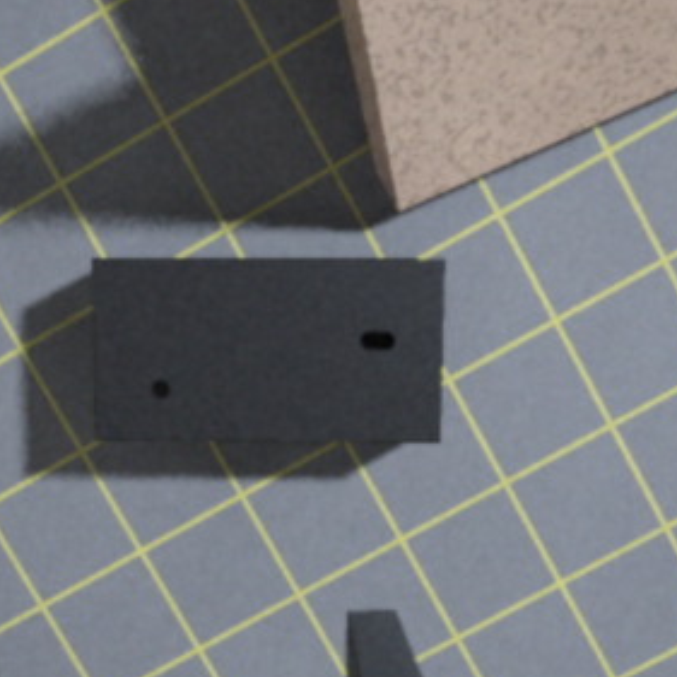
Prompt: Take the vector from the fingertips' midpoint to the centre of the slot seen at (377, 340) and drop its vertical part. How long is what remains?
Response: 0.05 m

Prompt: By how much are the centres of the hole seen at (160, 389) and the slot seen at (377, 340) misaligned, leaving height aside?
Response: 0.06 m

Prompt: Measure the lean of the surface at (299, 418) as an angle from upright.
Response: 90°

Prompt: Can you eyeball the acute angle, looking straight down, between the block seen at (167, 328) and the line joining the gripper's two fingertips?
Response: 2°

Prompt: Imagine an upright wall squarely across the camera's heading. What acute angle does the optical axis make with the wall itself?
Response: 3°

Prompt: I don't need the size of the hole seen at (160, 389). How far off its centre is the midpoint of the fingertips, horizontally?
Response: 0.03 m

